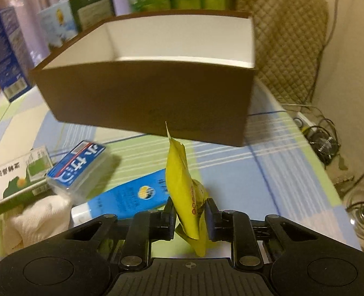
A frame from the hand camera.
Q1. dist the yellow sachet at (184, 183) to the spot at (101, 166) (inches)? Answer in JSON.
A1. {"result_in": 6.4}

Q2. The yellow sachet at (184, 183) and the brown box at (148, 102): which one is nearer to the camera? Answer in JSON.
A2. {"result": "yellow sachet"}

Q3. what is distance of the spot at (323, 290) to the camera
I need it in inches. Answer in JSON.
A3. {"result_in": 1.4}

Q4. I want to know how far the spot at (353, 223) is from the camera. I need it in inches. Answer in JSON.
A4. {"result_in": 11.7}

